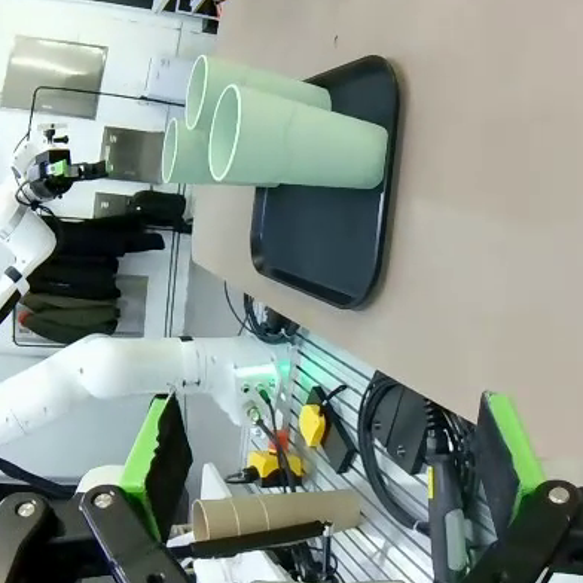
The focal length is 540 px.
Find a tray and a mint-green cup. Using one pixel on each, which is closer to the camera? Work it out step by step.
Tray: pixel (317, 238), depth: about 63.6 cm
Mint-green cup: pixel (271, 139), depth: about 44.3 cm
Comparison: 44.3 < 63.6
Closer to the camera: mint-green cup
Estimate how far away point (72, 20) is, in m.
3.69
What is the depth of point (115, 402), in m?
4.19
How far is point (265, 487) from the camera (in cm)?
92.7
